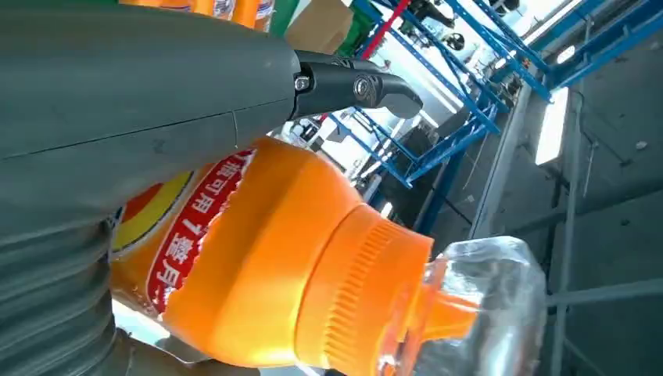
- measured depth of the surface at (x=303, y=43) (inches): 34.8
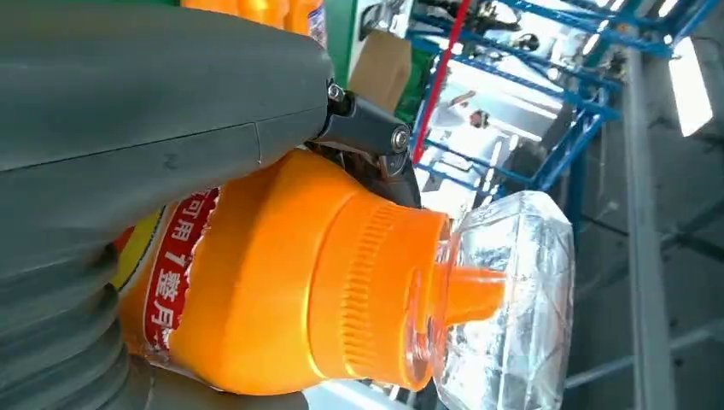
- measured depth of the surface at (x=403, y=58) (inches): 35.5
